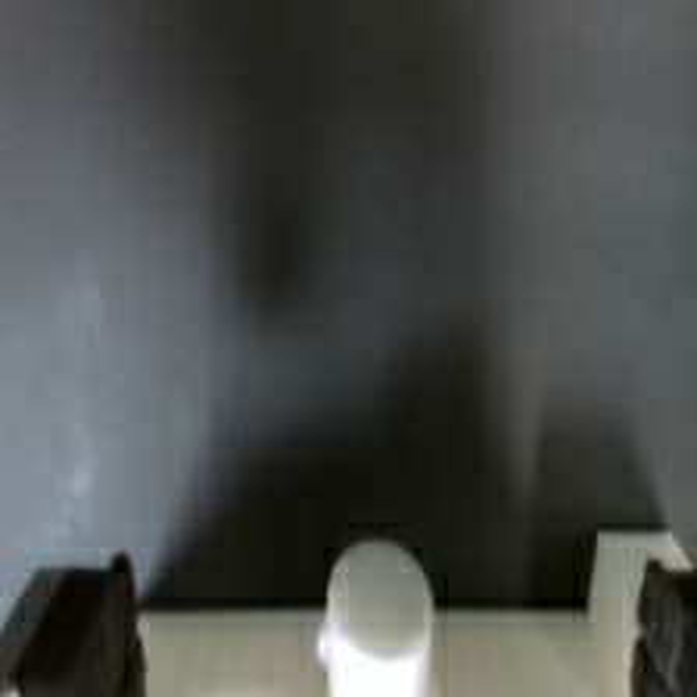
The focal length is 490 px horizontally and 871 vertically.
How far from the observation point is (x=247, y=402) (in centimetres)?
11.9

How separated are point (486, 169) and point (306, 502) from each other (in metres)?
0.063

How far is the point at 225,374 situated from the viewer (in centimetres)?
11.7

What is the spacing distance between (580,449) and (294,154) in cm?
8.3

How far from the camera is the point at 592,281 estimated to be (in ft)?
0.383

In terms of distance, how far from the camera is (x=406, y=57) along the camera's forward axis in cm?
10.5

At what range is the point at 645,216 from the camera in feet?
0.375

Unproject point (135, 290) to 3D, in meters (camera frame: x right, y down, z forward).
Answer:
(-0.049, -0.007, 0.112)

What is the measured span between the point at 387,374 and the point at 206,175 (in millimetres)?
49

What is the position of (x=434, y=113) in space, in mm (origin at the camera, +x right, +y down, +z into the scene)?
(18, -28, 107)

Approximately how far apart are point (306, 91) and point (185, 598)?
80 millimetres

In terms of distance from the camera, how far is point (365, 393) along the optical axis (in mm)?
120

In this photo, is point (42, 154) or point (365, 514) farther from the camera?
point (365, 514)

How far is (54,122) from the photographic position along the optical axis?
0.104 m

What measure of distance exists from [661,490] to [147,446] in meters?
0.131

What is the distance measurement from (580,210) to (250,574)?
3.75 inches

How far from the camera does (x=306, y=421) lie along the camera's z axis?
12.1 cm

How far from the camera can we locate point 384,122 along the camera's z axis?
4.22 inches

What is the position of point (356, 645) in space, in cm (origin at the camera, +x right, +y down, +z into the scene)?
(0.1, 3.1, 8.9)

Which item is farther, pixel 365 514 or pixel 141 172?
pixel 365 514
